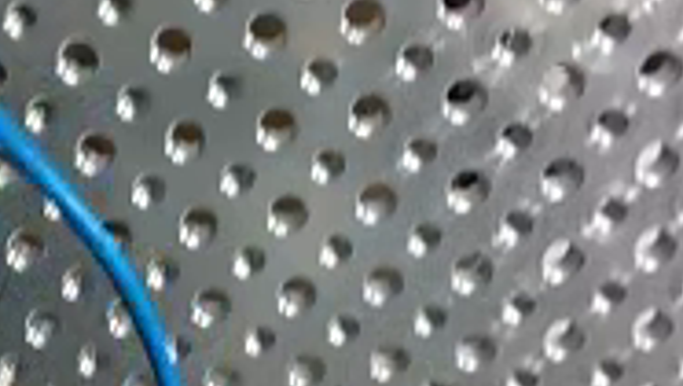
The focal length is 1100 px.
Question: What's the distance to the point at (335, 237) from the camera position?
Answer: The point at (335, 237) lies at roughly 0.256 meters from the camera.

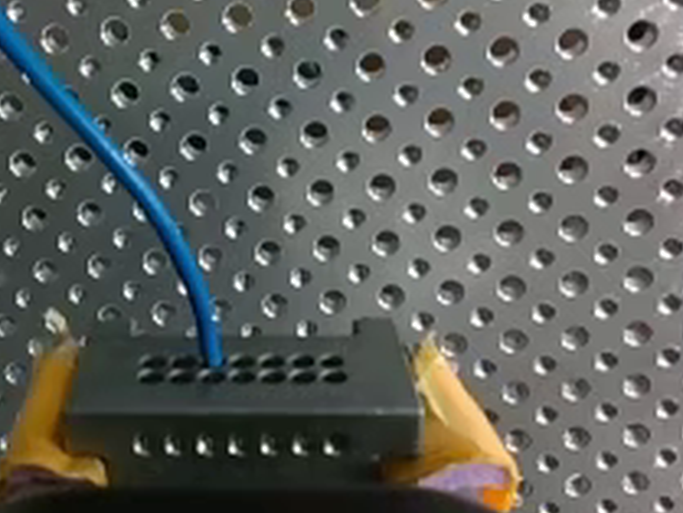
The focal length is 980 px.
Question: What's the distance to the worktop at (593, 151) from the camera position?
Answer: The worktop at (593, 151) lies at roughly 0.324 meters from the camera.

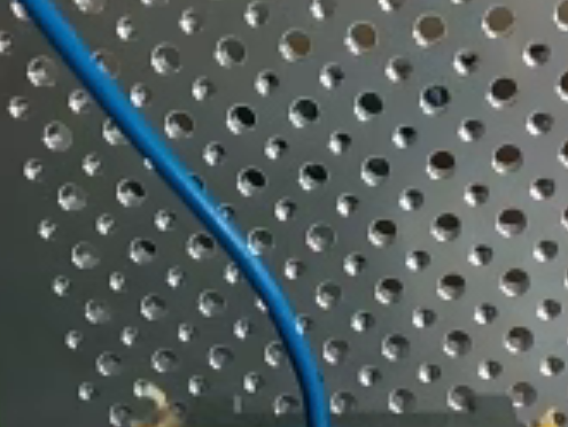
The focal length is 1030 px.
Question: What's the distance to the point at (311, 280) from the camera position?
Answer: The point at (311, 280) lies at roughly 0.337 meters from the camera.

